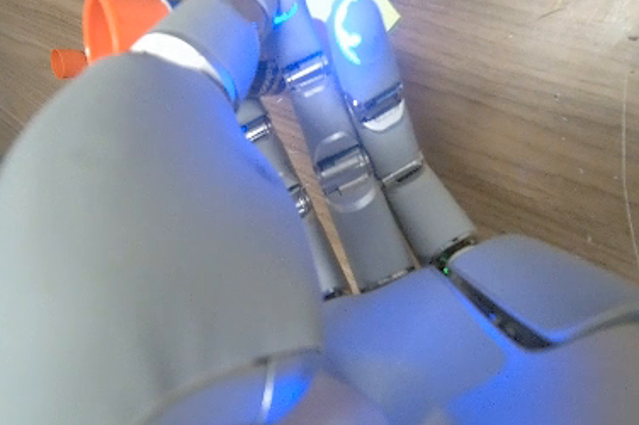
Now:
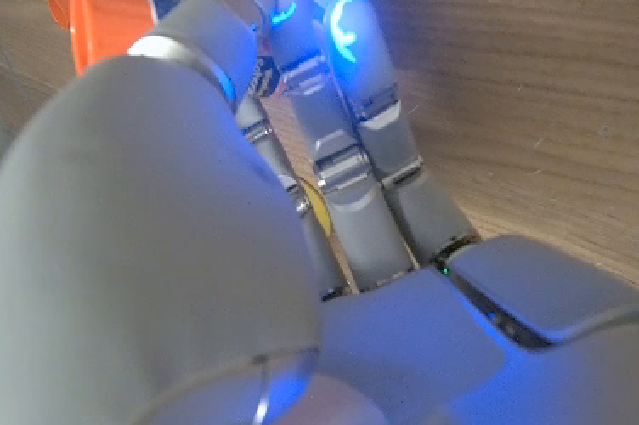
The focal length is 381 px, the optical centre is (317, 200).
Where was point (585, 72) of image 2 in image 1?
[481, 232]
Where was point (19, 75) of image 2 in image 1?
out of view
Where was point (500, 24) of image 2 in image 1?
hidden
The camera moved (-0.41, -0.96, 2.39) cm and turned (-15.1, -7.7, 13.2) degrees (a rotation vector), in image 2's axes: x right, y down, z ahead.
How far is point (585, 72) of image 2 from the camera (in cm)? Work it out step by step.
Match in image 1: (481, 232)
Lens distortion: small, but non-square pixels can throw off triangulation
Depth ≈ 16.3 cm
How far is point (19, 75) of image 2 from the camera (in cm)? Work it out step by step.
Match in image 1: out of view, so can't triangulate
Depth ≈ 59.1 cm
